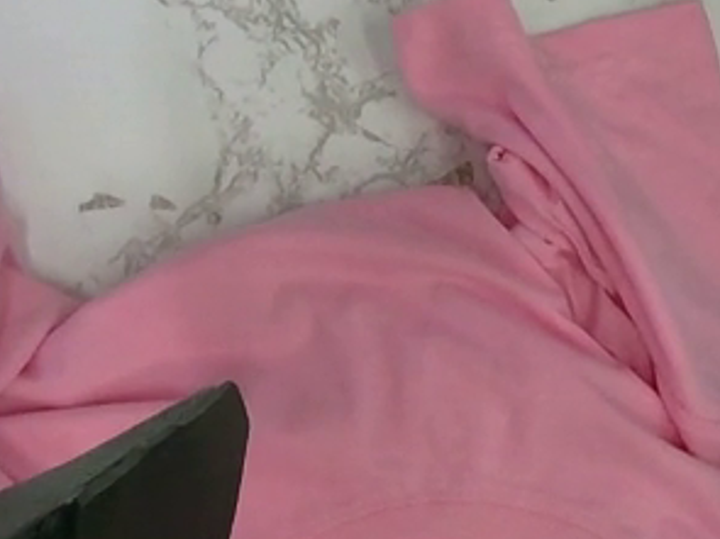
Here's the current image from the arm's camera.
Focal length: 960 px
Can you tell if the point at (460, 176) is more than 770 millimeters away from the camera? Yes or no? No.
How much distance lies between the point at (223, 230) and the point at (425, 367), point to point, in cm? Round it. 9
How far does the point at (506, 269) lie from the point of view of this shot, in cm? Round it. 35
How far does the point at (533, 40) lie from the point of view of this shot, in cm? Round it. 39
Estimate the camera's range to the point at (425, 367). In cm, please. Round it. 34
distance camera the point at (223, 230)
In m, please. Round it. 0.36
